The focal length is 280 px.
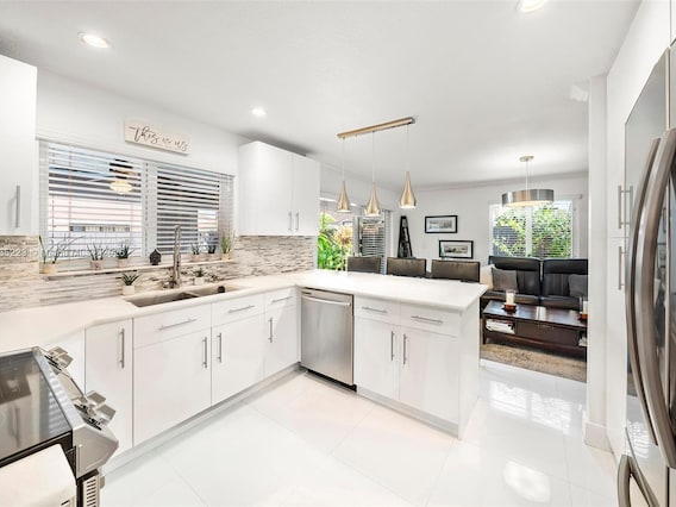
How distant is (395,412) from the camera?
2177 millimetres

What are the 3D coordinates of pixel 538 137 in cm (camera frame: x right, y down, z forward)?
(217, -125, 295)

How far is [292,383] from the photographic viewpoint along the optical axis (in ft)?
8.67

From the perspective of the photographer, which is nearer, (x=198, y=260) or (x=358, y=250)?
(x=198, y=260)

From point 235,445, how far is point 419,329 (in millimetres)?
1440

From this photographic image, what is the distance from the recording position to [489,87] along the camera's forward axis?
1964mm

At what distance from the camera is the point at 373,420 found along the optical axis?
2.08 metres

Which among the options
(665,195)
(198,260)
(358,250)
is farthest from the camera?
(358,250)

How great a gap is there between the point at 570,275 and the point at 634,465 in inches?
172

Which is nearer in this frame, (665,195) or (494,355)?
(665,195)

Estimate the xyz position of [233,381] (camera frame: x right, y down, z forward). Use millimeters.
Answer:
(-788, 985, 2235)

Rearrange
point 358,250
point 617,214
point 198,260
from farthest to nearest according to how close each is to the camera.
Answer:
point 358,250 → point 198,260 → point 617,214

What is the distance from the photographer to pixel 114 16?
1449 millimetres

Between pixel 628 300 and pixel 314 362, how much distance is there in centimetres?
239

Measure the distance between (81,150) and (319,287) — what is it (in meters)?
1.98

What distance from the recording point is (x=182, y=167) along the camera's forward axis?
263 cm

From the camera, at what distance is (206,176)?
2.82 meters

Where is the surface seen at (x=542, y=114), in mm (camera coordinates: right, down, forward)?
(1790, -1207, 2385)

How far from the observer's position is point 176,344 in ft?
6.34

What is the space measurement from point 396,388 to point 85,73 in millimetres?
3025

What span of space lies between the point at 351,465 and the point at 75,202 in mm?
2539

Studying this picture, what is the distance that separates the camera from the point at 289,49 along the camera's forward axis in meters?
1.64

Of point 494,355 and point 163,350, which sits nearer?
point 163,350
